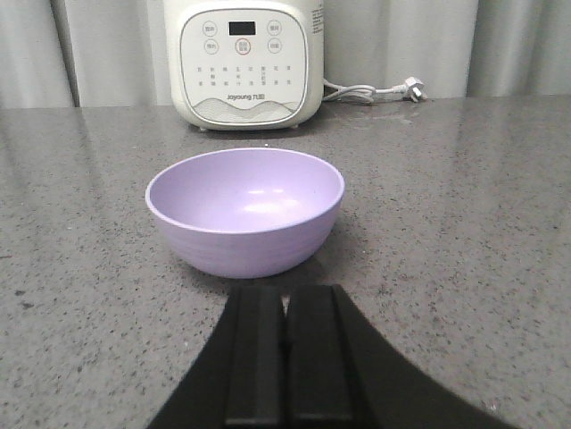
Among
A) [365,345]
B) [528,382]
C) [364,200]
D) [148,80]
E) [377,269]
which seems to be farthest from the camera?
[148,80]

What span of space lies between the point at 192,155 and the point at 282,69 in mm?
146

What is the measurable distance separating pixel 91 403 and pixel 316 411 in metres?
0.187

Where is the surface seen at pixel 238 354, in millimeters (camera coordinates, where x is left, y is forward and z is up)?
(9, 83, -29)

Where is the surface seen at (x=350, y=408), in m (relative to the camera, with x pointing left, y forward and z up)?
(-0.010, 0.071, -0.033)

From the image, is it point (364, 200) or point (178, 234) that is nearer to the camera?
point (178, 234)

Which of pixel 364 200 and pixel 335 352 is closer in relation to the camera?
pixel 335 352

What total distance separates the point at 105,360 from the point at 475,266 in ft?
0.798

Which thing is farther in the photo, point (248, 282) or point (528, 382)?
point (248, 282)

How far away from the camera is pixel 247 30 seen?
1.638ft

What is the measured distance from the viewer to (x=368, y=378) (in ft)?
0.237

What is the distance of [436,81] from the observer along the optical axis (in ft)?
2.378

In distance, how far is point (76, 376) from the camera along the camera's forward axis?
0.754 feet

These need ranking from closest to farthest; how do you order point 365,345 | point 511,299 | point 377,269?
point 365,345, point 511,299, point 377,269

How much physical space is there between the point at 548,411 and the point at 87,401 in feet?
0.717

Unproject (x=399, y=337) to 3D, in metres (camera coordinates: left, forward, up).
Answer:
(-0.064, 0.250, -0.078)

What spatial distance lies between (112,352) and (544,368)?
0.229 metres

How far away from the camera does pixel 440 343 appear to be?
0.246 meters

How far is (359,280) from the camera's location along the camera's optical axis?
298mm

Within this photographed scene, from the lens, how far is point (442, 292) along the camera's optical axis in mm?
285

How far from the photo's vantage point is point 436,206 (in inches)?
15.36

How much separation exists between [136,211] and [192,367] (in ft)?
1.095

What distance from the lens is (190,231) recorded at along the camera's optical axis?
0.818 feet
